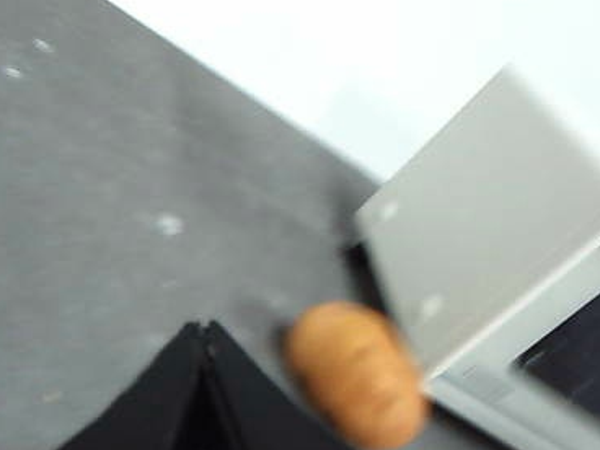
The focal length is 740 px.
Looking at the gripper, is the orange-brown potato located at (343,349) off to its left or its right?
My answer: right.
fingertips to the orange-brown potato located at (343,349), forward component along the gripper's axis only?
The orange-brown potato located at (343,349): 25.8 centimeters.
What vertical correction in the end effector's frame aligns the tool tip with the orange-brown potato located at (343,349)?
You'd move 15.8 centimeters down.
